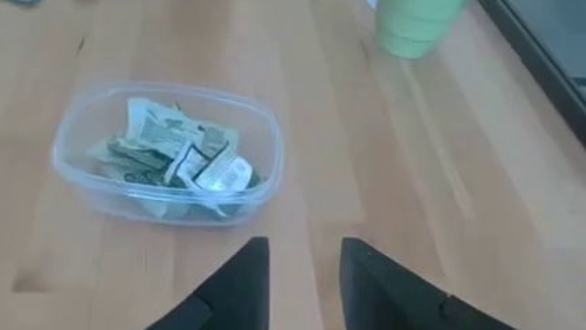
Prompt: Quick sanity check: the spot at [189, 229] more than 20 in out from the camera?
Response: no

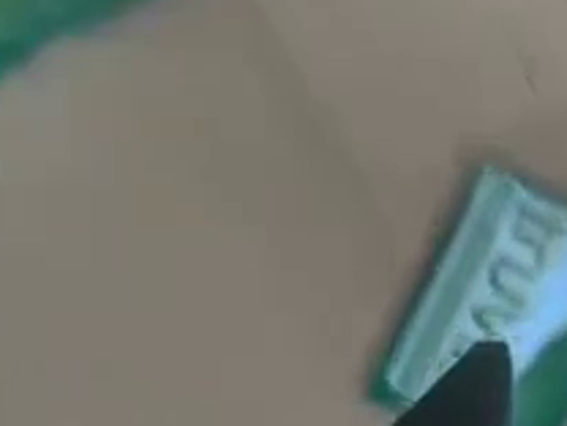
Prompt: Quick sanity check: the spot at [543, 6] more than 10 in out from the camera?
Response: no

